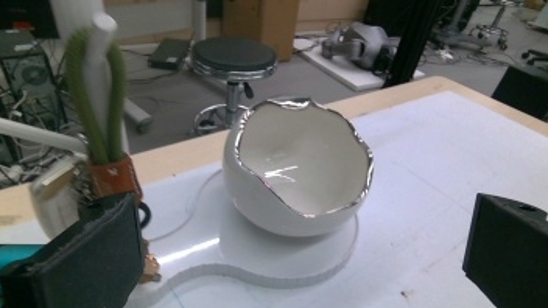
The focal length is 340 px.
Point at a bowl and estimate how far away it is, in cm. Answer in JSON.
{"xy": [298, 154], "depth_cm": 35.3}
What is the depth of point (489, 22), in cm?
350.4
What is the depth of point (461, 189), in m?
0.43
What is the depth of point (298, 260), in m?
0.30
